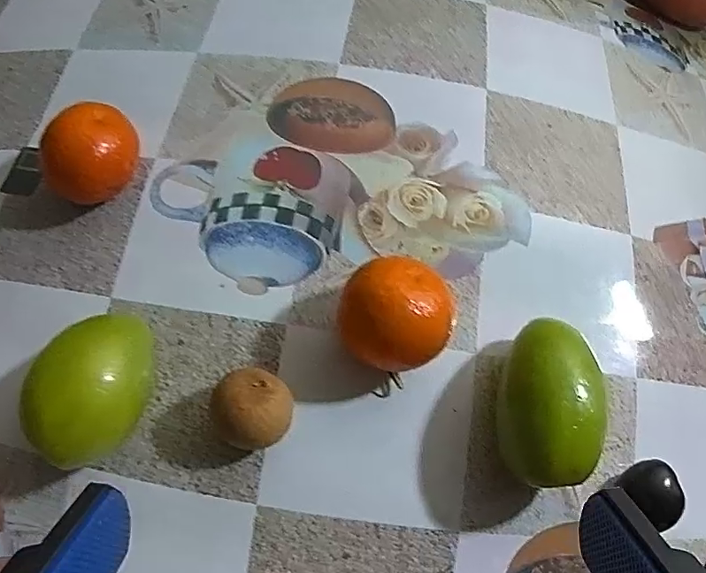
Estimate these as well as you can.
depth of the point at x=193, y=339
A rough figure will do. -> around 18 centimeters
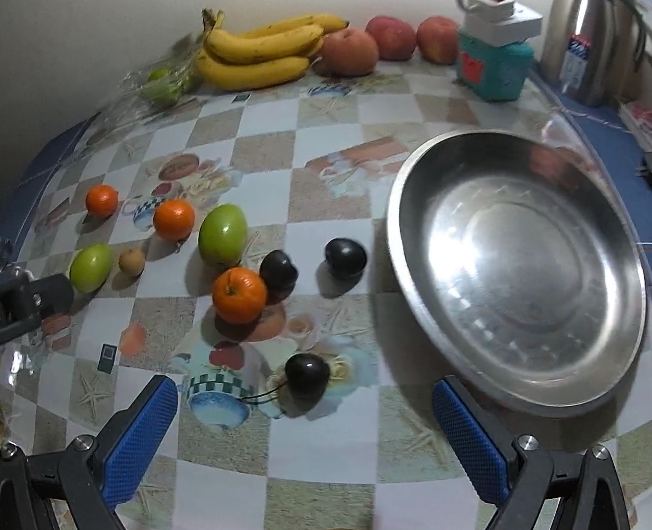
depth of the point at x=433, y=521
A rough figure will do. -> around 12 centimeters
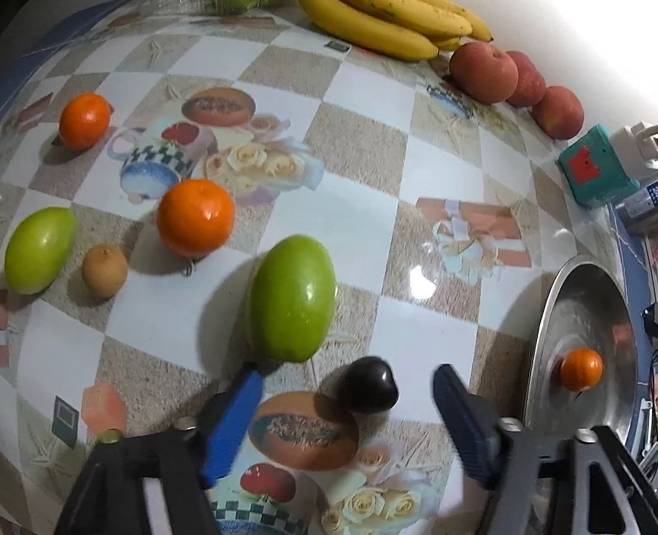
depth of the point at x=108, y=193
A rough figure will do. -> around 13 centimeters
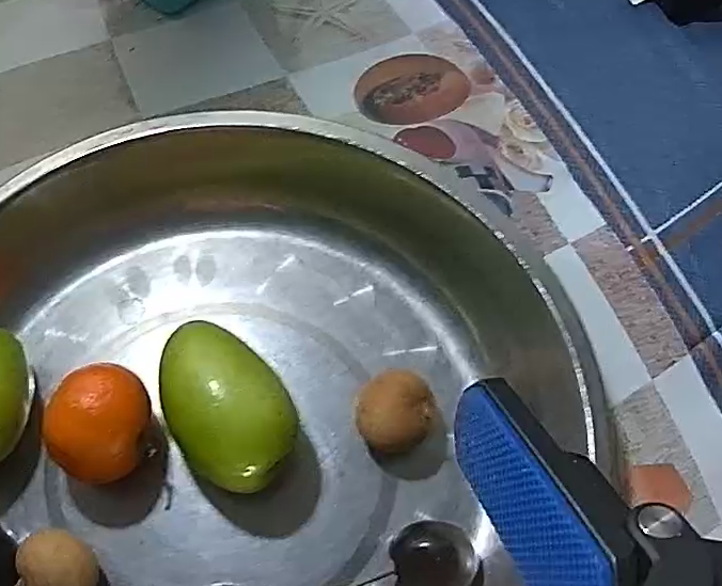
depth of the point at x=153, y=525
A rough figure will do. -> around 19 centimeters
